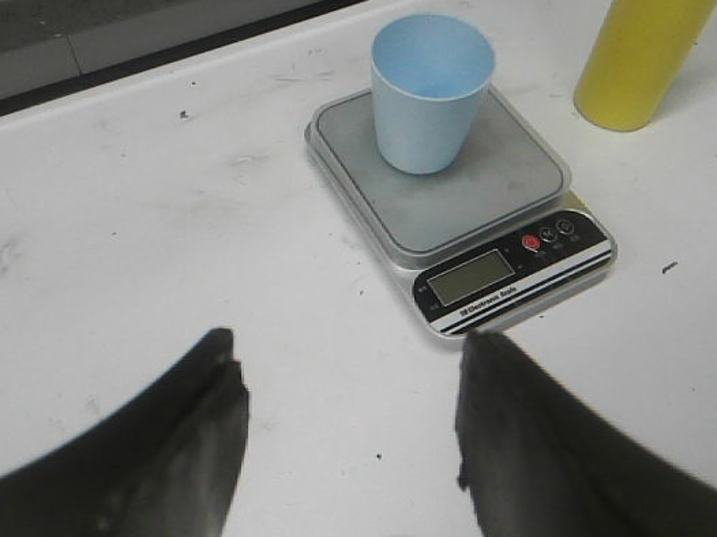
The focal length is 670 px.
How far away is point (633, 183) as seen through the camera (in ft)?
1.63

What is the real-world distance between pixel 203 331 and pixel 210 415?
1.081 feet

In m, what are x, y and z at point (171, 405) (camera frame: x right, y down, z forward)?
(-0.025, 0.018, 0.092)

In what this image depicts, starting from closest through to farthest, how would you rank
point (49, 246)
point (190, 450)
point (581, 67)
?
point (190, 450) → point (49, 246) → point (581, 67)

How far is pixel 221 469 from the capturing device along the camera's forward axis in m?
0.11

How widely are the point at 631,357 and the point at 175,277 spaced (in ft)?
0.97

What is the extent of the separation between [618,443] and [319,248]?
378 mm

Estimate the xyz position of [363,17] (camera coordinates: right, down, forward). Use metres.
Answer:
(0.004, -0.225, 0.587)

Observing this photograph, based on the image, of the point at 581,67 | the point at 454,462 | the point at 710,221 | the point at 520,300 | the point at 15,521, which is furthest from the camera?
the point at 581,67

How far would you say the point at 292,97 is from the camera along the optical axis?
53.1 centimetres

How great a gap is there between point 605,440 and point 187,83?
20.04 inches

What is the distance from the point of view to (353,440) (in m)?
0.39

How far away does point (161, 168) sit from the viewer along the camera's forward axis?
19.18 inches

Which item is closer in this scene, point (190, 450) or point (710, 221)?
point (190, 450)

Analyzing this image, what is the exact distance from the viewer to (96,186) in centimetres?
47.6

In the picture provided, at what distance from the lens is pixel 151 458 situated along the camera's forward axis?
0.08 metres

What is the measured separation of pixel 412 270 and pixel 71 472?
35.5 centimetres

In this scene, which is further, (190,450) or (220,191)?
(220,191)

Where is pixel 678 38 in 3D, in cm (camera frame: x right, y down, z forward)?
(21.6, -15.5, 44.5)

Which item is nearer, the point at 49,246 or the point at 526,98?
the point at 49,246

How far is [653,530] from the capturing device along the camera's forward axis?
6.6 cm

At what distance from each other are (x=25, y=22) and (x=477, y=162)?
32.6 cm

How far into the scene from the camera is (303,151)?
1.645ft
